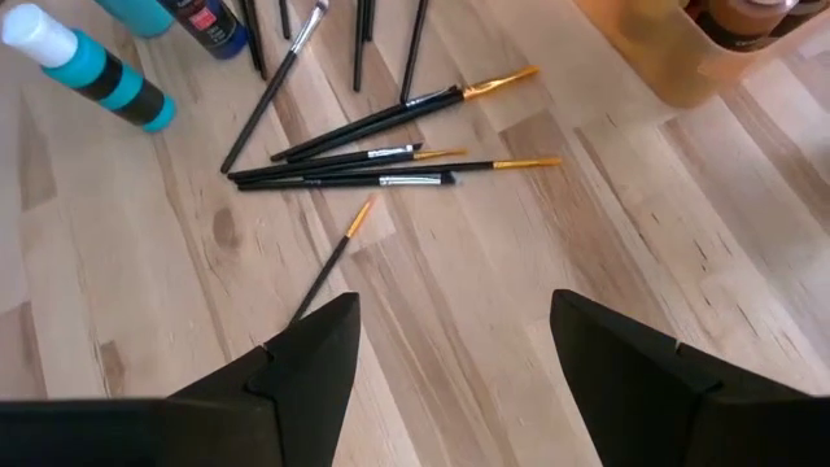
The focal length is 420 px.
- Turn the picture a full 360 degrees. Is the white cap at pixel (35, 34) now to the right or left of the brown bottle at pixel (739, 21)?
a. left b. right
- a
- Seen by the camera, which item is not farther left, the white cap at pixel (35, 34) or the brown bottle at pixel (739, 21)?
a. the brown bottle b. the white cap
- a
